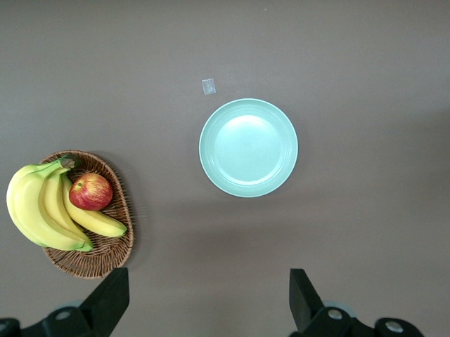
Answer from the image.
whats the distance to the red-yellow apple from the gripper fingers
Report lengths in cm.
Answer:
44.5 cm.
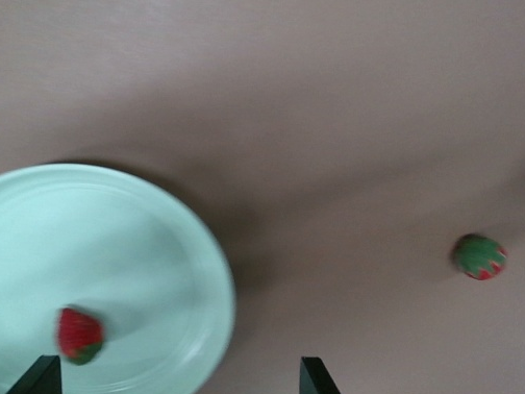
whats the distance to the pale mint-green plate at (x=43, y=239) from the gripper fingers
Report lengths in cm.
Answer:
14.4 cm.
